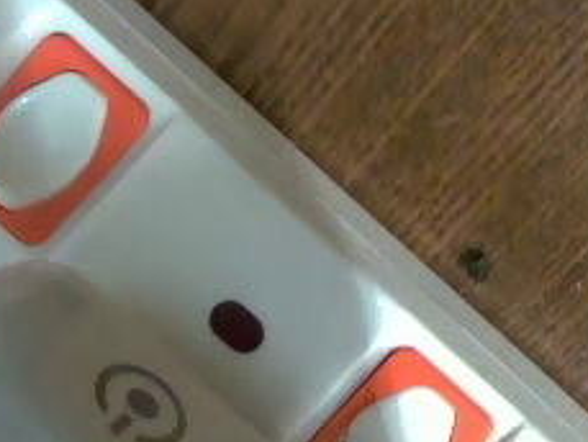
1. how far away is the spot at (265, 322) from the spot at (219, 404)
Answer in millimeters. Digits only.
14
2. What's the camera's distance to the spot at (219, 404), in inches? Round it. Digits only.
4
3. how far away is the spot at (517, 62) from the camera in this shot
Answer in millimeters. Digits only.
105
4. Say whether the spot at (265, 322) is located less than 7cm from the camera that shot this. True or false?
False
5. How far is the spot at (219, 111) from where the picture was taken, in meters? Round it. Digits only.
0.11
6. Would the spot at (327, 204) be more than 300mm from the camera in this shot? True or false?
False
